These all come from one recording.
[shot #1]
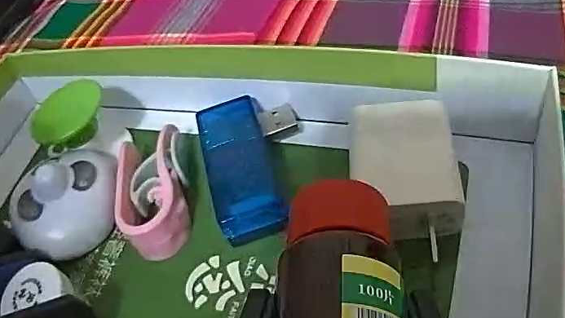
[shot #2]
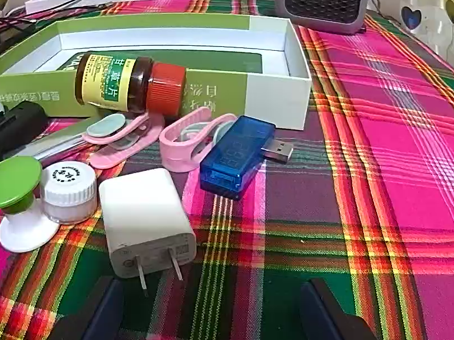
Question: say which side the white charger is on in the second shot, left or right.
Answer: Left

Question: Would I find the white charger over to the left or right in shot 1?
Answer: Right

